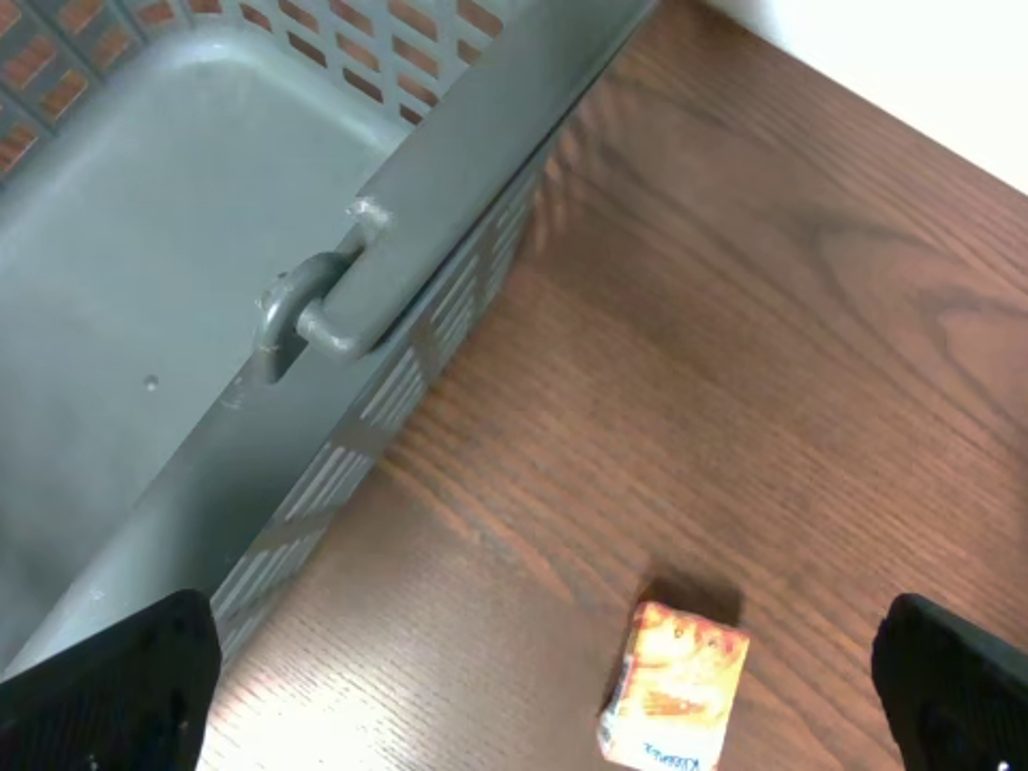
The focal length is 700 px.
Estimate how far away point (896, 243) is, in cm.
41.2
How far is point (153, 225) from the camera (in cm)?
37.8
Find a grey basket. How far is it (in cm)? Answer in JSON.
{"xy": [180, 258], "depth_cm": 37.6}
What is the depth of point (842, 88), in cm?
43.0
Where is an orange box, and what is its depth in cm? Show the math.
Position in the image: (667, 716)
Edges: (621, 678), (728, 709)
Apparent size = √((728 − 621)² + (709 − 678)²) = 111 px
Actual size ≈ 5.2 cm
Depth = focal length × actual size / apparent size = 700 × 5.2 / 111 = 32.8 cm
